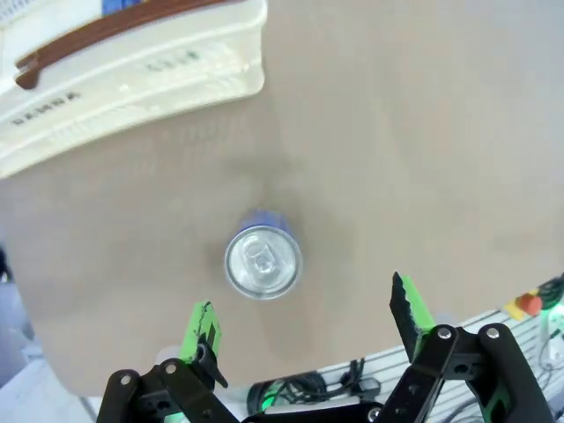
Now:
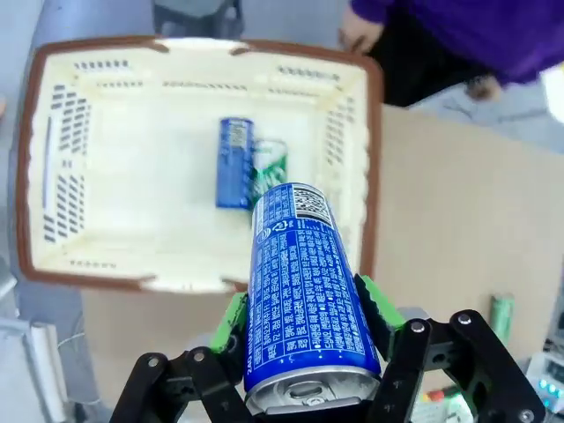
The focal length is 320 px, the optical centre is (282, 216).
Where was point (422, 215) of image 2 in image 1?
[415, 18]
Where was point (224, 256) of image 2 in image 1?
[112, 118]
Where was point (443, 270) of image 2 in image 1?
[481, 92]
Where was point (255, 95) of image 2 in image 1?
out of view
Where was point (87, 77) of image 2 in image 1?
out of view
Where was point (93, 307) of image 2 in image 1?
[18, 261]
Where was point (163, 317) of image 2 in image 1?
[85, 249]
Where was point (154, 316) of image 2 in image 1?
[75, 251]
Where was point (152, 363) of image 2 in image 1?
on the gripper
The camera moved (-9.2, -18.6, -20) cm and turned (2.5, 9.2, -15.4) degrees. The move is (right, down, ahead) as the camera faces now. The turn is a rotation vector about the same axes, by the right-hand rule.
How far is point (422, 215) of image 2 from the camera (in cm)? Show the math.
Same point in image 1: (415, 18)
Lens distortion: too large to triangulate
Depth ≈ 56.0 cm
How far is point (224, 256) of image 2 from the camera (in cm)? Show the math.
Same point in image 1: (112, 118)
Lens distortion: too large to triangulate
Depth ≈ 44.5 cm
